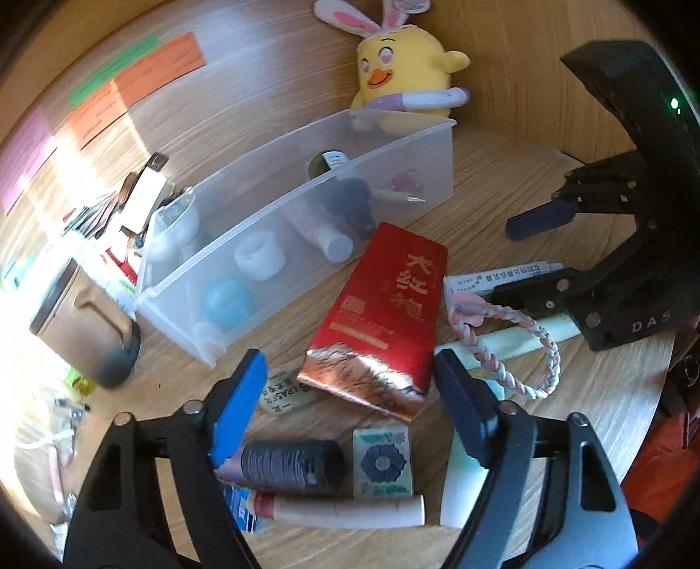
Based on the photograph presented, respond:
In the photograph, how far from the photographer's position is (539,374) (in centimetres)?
11.1

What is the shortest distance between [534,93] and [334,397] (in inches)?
16.07

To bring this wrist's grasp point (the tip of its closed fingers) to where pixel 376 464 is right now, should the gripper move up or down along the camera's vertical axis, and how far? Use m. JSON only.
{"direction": "down", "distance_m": 0.044}

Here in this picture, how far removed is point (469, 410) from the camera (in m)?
0.07

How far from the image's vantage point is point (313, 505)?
8.8 centimetres

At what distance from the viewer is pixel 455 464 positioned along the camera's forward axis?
0.293 ft

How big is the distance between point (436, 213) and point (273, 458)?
0.701ft

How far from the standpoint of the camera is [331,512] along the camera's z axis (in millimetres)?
85

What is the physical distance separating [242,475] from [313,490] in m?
0.04

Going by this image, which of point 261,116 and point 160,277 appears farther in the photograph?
point 261,116

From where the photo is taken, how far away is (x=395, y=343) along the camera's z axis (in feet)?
0.38

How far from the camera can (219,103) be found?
10.99 inches

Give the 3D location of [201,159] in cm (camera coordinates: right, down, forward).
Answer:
(-21.1, -17.5, 31.0)

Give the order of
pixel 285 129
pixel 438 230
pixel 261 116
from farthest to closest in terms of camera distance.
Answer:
pixel 285 129 > pixel 261 116 > pixel 438 230

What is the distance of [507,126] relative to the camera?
0.976 ft

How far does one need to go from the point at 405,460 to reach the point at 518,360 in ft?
0.26

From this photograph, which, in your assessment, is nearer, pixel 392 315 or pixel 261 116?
pixel 392 315

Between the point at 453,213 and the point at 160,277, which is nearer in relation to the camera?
the point at 160,277

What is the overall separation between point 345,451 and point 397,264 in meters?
0.11

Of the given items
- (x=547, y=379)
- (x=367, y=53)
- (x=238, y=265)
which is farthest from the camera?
(x=367, y=53)

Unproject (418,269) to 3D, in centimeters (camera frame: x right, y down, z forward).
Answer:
(4.3, -0.8, 16.3)

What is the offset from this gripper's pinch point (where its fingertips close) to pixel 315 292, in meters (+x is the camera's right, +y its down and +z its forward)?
(-0.025, -0.028, 0.065)

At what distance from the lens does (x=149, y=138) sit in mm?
248

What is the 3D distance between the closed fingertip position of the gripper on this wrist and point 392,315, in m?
0.03

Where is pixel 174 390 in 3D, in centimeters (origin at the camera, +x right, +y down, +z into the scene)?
(-13.8, 8.4, 16.6)

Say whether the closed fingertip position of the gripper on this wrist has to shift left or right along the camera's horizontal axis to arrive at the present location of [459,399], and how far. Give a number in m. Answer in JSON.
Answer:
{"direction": "right", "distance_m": 0.037}

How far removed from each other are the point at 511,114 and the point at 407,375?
0.39 meters
